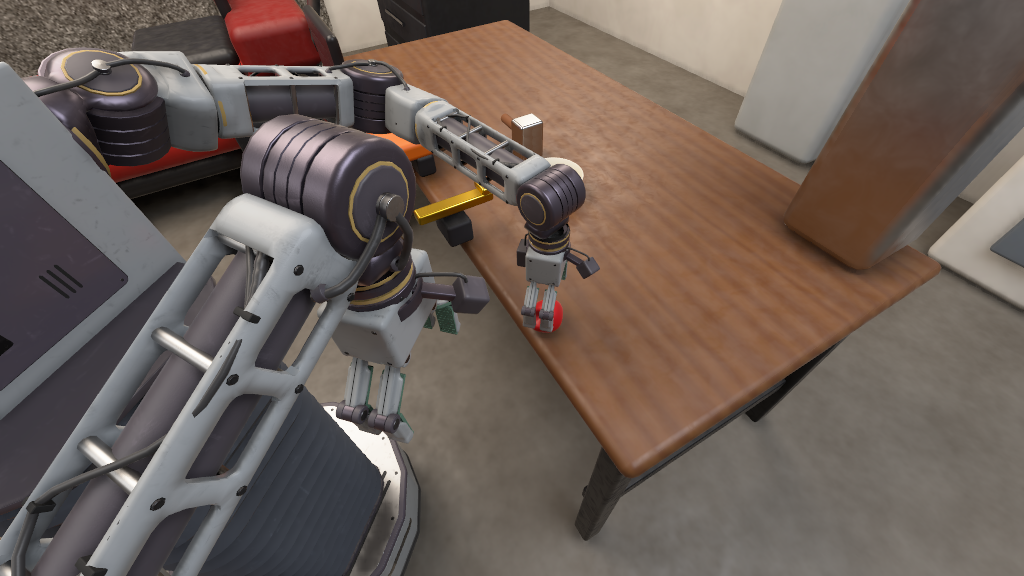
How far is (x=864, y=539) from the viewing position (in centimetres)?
120.2

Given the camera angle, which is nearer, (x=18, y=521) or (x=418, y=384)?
(x=18, y=521)

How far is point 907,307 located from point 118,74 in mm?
2482

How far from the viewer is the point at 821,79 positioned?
2126 millimetres

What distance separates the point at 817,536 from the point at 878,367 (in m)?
0.736

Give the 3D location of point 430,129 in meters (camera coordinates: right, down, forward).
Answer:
(-0.129, -0.250, 0.650)

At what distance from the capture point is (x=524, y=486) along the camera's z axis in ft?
4.365

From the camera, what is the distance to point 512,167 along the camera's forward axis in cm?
57.5

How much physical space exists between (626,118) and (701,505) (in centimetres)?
122.8

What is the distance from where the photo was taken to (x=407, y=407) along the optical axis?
1523mm

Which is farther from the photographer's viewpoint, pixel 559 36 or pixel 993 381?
pixel 559 36

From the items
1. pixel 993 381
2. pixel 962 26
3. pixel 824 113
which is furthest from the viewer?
pixel 824 113

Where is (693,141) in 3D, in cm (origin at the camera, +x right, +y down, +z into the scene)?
(52.6, -42.4, 119.2)

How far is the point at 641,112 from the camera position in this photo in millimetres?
1314

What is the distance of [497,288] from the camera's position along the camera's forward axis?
0.862 m

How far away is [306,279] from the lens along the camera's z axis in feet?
0.703

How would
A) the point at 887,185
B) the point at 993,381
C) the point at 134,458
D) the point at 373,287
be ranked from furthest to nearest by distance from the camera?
the point at 993,381, the point at 887,185, the point at 373,287, the point at 134,458

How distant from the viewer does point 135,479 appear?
0.613 ft

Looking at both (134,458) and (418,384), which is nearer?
(134,458)

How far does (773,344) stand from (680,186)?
480 mm

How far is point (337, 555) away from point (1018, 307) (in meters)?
2.647

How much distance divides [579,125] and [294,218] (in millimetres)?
1206

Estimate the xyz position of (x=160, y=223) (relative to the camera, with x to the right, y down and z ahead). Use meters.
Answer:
(-1.953, -0.358, 2.288)
